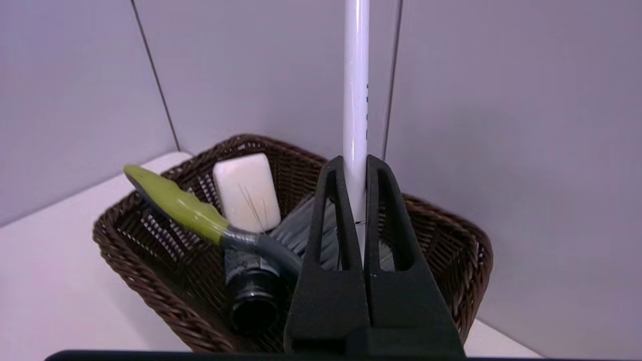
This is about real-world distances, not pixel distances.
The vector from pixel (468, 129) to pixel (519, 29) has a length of 3.1 inches.
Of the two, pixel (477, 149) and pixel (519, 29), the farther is pixel (477, 149).
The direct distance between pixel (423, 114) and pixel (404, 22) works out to 3.0 inches.
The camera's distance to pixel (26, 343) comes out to 12.1 inches.
